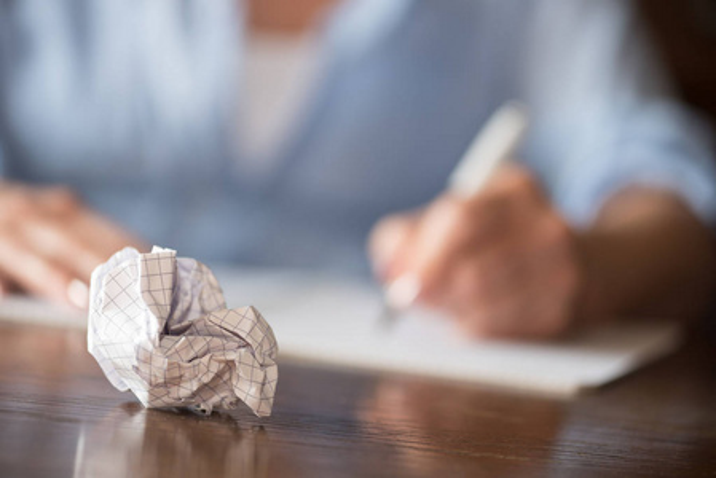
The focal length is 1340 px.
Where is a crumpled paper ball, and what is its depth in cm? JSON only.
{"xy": [177, 335], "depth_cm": 39.4}
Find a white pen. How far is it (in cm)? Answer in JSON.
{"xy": [468, 185], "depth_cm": 67.9}
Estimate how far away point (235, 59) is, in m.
0.947
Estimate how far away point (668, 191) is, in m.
0.831
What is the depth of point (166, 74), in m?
0.951
